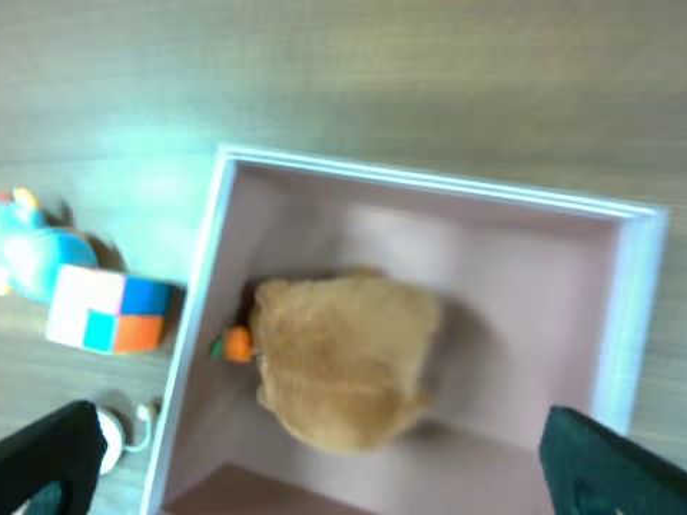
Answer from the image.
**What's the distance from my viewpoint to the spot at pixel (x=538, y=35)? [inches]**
11.6

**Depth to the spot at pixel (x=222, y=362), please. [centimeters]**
26.1

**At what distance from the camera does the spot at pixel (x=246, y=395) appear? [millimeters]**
310

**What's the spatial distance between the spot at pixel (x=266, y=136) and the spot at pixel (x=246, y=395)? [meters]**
0.180

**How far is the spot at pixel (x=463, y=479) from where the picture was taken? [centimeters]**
27.7

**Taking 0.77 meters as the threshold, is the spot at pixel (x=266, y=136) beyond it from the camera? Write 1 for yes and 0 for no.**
0

